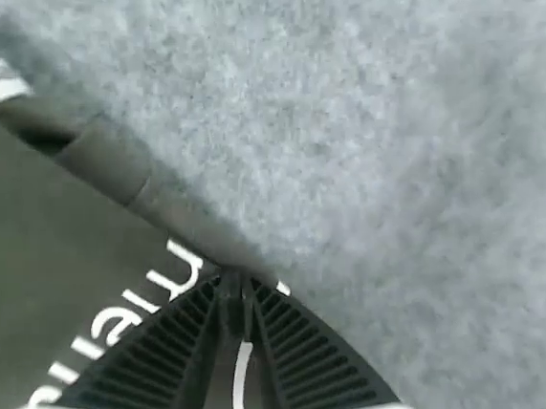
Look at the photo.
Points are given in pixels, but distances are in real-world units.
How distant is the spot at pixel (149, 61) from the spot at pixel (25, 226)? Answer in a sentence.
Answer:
In the real scene, the spot at pixel (25, 226) and the spot at pixel (149, 61) are separated by 0.053 m, point to point.
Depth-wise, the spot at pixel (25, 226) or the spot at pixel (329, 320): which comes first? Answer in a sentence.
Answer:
Checking the spot at pixel (25, 226) against the spot at pixel (329, 320), the one with less depth is the spot at pixel (25, 226).
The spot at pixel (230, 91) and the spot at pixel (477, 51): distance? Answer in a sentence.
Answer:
The spot at pixel (230, 91) and the spot at pixel (477, 51) are 0.075 m apart.
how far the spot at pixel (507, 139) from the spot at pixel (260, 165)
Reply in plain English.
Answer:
Straight-line distance, the spot at pixel (507, 139) to the spot at pixel (260, 165): 0.078 m.
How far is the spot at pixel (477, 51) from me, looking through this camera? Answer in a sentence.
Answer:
The range from the camera to the spot at pixel (477, 51) is 0.131 m.
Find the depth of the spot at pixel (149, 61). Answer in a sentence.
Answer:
The distance between the lens and the spot at pixel (149, 61) is 0.117 m.
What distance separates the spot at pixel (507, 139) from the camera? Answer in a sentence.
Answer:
The camera sees the spot at pixel (507, 139) at a depth of 0.136 m.
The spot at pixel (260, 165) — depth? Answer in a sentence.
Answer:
From the lens, the spot at pixel (260, 165) is about 0.125 m away.
